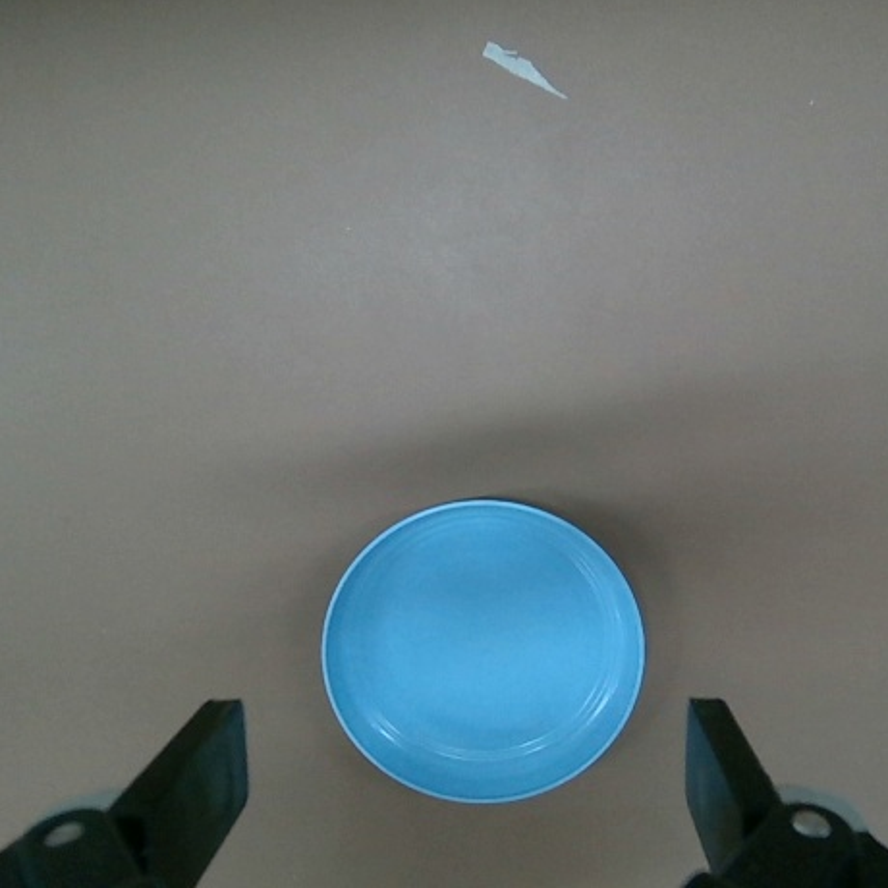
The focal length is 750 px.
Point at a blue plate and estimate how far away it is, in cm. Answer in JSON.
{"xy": [481, 647], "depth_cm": 47.7}
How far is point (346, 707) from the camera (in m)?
0.46
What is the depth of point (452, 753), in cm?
48.1
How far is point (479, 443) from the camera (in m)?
0.46
